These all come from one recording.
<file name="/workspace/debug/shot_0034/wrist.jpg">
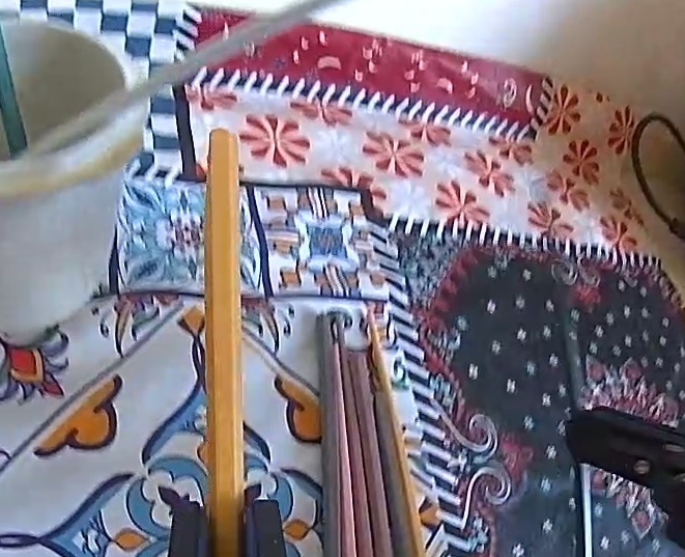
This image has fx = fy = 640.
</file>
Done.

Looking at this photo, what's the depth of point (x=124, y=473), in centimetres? approximately 21.0 cm
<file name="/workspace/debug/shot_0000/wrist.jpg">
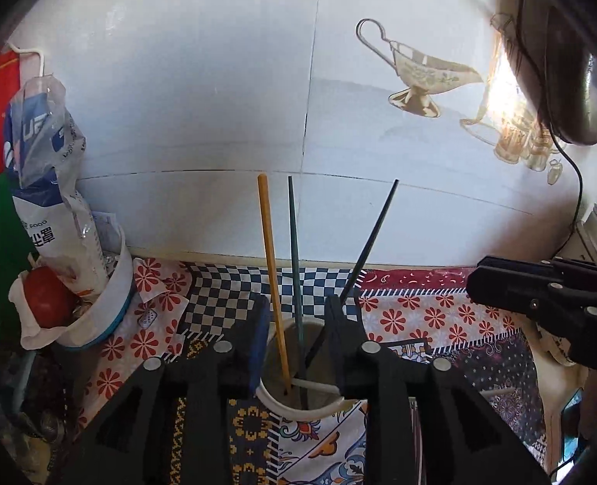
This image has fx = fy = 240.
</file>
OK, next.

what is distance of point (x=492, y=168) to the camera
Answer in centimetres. approximately 20.2 cm
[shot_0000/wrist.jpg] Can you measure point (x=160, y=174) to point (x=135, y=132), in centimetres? approximately 5.8 cm
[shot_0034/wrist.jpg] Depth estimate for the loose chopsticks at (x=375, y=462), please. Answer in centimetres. approximately 24.7 cm
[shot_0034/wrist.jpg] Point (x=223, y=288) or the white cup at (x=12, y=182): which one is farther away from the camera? the white cup at (x=12, y=182)
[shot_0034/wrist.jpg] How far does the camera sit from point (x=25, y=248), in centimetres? approximately 18.2 cm
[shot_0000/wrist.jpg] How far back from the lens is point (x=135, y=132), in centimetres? approximately 18.5 cm
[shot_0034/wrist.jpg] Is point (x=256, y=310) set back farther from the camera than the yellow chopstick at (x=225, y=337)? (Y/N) Y
